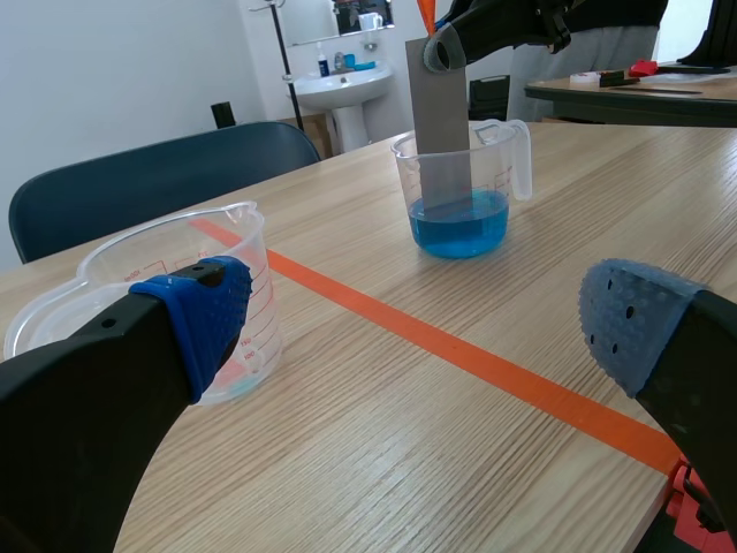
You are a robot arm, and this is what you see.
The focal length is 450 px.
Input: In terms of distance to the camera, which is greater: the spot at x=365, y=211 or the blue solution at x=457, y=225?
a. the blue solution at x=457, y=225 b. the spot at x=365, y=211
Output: b
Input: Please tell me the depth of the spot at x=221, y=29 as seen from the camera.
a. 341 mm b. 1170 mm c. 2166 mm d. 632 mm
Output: c
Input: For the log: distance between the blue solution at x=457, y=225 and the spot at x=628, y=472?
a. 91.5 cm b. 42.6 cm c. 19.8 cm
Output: c
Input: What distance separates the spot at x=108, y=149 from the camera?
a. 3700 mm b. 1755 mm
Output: b
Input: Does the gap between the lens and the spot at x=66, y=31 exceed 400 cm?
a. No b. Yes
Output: a
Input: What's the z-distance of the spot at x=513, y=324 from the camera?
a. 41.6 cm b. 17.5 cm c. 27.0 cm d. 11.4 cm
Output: c
